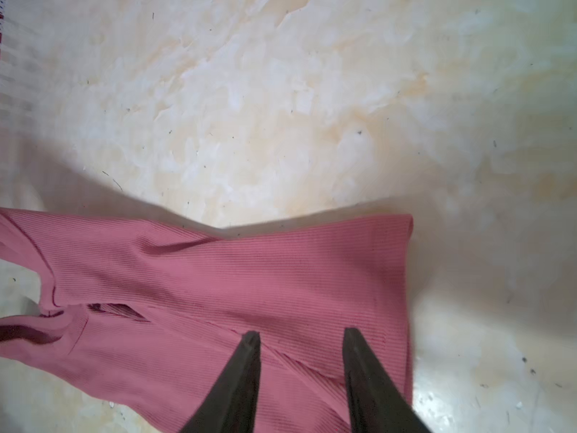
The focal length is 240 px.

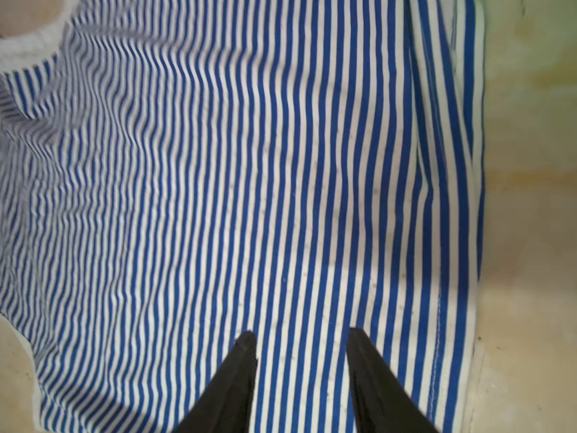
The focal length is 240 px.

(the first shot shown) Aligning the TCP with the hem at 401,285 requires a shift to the right.
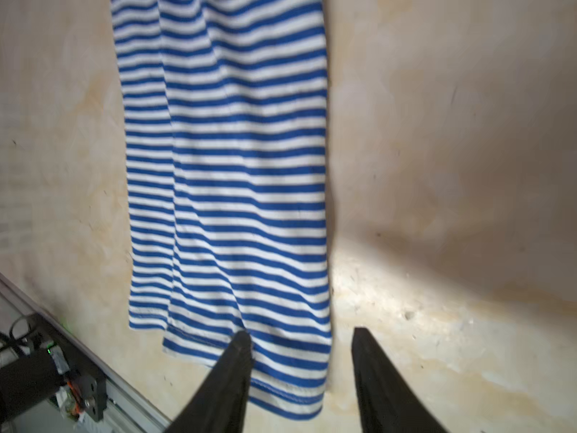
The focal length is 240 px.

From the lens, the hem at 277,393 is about 16.3 cm away.
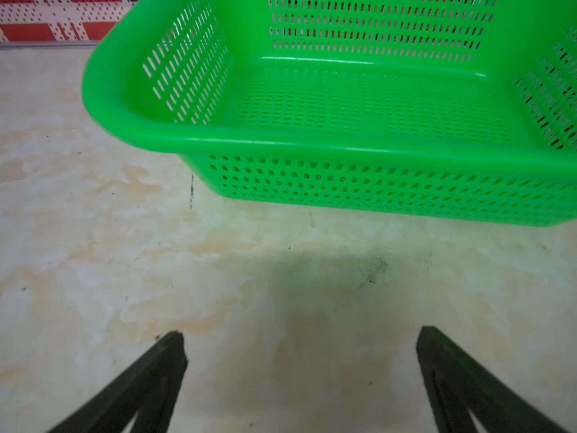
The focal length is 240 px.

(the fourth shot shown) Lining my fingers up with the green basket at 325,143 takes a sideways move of 1.2 cm right.
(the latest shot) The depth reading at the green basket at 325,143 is 10.4 cm.
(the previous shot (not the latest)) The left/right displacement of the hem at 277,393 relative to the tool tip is 1.4 cm left.
